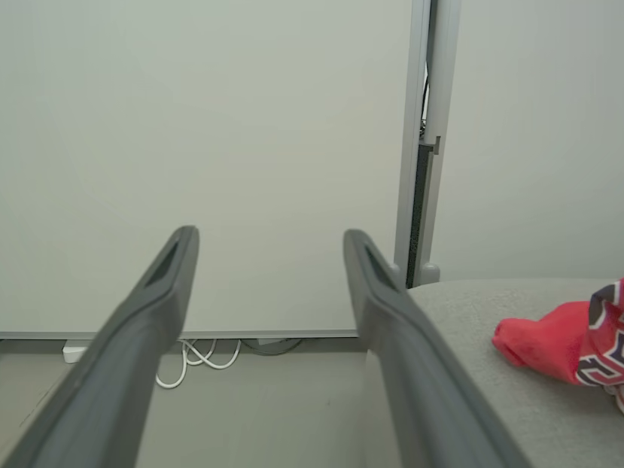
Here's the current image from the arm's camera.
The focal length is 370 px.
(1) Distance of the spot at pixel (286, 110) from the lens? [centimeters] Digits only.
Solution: 65.4
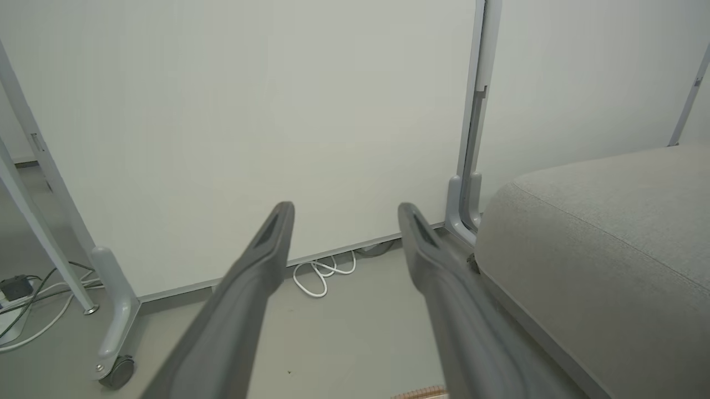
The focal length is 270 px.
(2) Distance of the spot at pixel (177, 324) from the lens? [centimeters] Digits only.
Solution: 68.8
